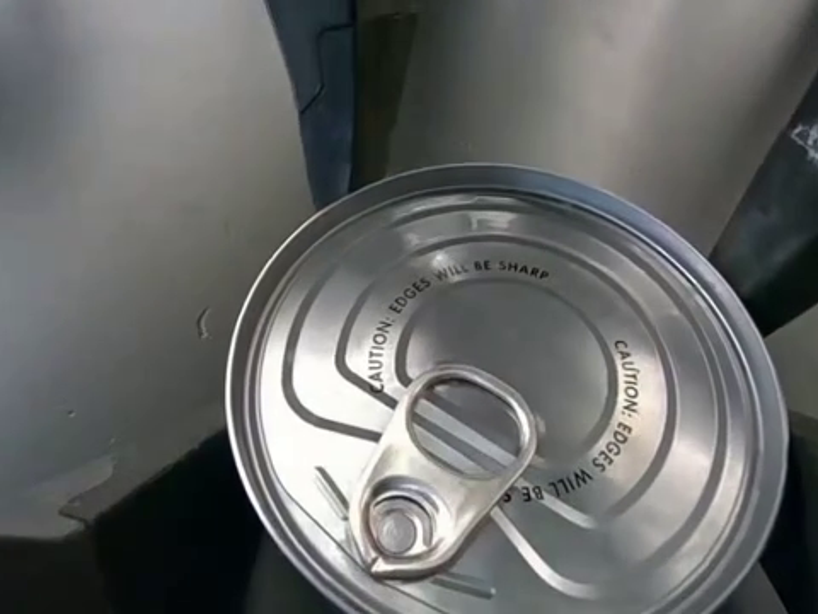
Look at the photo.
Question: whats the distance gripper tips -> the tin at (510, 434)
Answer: 34 millimetres

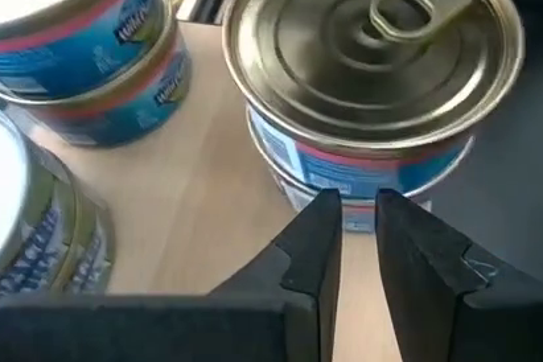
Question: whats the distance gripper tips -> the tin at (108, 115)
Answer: 125 millimetres

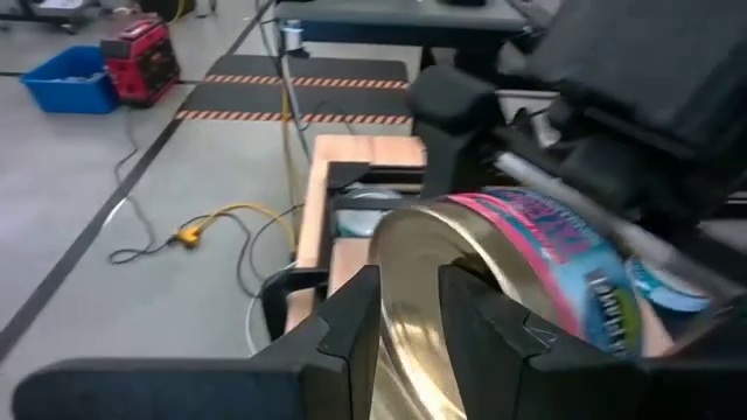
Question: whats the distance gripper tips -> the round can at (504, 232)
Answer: 30 millimetres

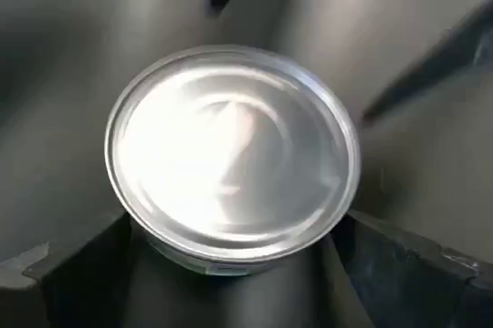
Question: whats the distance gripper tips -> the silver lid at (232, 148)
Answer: 29 millimetres

